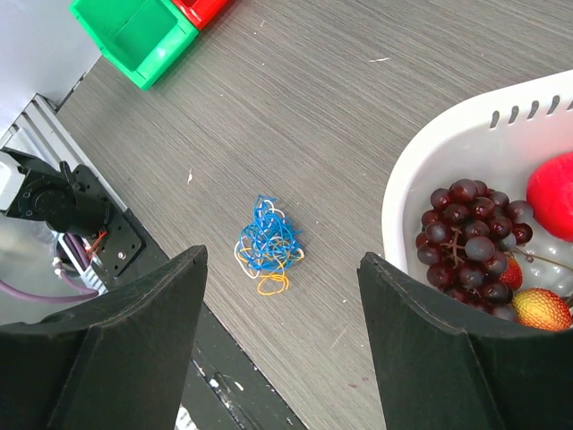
Is the white basket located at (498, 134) to the gripper's left or to its right?
A: right
B: left
A: right
remaining fingertip advance to the white basket?
A: 253 mm
B: 130 mm
B: 130 mm
